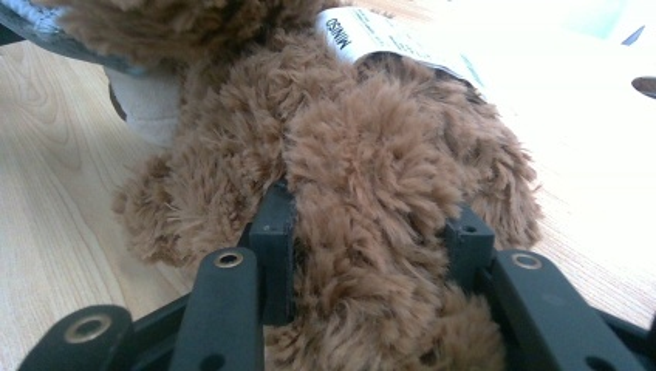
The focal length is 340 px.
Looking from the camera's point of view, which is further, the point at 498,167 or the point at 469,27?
the point at 469,27

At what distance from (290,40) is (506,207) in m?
0.089

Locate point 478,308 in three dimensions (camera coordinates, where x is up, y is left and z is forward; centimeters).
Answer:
(-2.7, -3.3, 7.3)

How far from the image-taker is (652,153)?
0.782 ft

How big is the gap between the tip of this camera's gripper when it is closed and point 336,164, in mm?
31

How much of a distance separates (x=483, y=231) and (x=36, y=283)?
0.700 feet

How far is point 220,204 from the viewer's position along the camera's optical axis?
105 millimetres

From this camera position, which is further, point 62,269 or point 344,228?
point 62,269

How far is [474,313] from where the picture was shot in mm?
72

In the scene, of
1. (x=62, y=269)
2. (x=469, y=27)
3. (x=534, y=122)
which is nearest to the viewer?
(x=62, y=269)

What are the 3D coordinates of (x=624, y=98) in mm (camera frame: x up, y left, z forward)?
(76, -260, 292)

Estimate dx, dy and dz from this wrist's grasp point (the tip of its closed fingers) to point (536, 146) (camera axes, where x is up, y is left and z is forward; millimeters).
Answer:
(35, -145, 135)

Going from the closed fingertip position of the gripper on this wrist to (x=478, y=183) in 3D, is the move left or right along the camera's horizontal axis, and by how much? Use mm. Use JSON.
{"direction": "right", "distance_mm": 34}

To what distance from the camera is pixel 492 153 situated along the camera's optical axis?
93 mm

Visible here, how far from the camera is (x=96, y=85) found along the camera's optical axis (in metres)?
0.323

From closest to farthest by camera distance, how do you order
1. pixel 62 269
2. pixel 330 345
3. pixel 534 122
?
pixel 330 345 → pixel 62 269 → pixel 534 122

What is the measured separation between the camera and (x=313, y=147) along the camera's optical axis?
0.086 meters

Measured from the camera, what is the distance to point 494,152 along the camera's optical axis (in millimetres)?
93

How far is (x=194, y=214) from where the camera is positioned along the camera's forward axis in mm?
115

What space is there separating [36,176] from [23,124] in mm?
81

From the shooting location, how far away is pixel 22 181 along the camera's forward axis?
0.745 feet

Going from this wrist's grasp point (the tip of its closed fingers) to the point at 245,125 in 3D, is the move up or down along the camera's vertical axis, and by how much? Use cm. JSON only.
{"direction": "up", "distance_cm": 2.5}

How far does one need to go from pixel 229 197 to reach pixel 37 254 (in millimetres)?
159

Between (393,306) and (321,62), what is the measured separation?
0.237ft

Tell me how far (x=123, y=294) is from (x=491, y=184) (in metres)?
0.175

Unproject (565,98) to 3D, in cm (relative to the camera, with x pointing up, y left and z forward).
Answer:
(7.7, -21.0, 29.4)
